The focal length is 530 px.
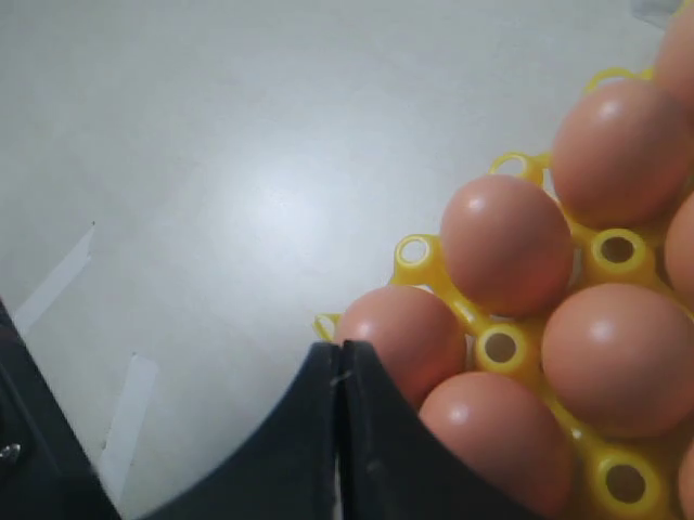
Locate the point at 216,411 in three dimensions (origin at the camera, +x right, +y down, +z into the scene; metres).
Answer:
(-0.062, 0.083, 0.258)

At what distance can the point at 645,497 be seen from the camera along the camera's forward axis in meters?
0.141

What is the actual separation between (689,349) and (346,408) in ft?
0.319

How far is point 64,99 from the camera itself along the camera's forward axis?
427 millimetres

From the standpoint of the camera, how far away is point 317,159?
300 mm

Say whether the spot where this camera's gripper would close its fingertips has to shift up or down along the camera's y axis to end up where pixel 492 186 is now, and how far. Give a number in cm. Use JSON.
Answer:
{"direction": "up", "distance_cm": 4.8}

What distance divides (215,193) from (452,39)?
0.162 metres

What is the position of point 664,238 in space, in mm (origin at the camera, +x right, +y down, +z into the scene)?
(104, 0, 176)

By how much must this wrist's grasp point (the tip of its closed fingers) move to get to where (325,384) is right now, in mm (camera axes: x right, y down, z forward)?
(-3, -6, -25)

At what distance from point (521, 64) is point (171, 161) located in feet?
0.714

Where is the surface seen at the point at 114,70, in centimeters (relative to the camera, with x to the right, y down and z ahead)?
(-17.9, -12.9, 41.7)

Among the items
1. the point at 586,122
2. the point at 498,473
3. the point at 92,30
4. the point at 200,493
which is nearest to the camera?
the point at 200,493

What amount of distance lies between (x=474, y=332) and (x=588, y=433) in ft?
0.151

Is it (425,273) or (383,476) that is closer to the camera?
(383,476)

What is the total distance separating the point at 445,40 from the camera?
0.984 feet

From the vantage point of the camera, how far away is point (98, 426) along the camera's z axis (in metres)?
0.281

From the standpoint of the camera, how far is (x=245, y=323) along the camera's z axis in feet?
0.894

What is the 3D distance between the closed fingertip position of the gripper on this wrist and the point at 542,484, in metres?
0.065

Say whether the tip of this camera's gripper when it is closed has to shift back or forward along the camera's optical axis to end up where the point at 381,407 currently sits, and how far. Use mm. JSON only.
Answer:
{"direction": "back", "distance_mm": 33}

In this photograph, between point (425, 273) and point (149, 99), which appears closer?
point (425, 273)

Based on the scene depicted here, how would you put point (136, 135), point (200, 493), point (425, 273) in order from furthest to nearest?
1. point (136, 135)
2. point (425, 273)
3. point (200, 493)

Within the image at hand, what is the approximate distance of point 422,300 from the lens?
0.179 m

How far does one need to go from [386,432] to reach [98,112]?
39.4 cm

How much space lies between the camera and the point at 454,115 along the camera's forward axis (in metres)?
0.276

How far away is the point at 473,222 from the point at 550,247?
0.025 metres

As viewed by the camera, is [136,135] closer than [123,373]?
No

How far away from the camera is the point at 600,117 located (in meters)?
0.168
